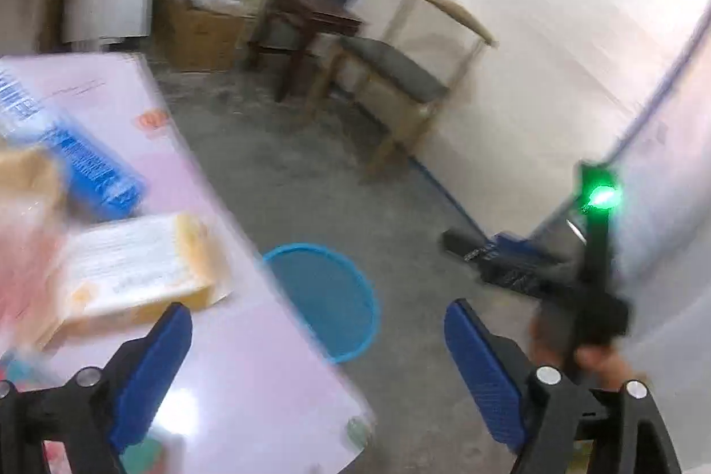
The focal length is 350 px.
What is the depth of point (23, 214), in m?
0.172
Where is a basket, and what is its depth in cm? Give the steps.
Position in the image: (346, 306)
Endpoints: (297, 243), (366, 350)
Size in the image = √((366 − 297)² + (350 − 243)²) = 127 px
Actual size ≈ 24.9 cm
Distance from the camera = focal length × actual size ÷ size in the image = 350 × 24.9 ÷ 127 = 68.6 cm
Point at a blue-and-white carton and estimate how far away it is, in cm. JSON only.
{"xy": [55, 135], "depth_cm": 22.0}
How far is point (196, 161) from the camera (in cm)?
104.0
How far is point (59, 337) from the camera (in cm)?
18.7
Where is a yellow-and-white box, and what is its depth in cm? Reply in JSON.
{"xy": [141, 272], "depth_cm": 22.2}
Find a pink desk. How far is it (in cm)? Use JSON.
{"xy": [249, 421], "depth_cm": 21.4}
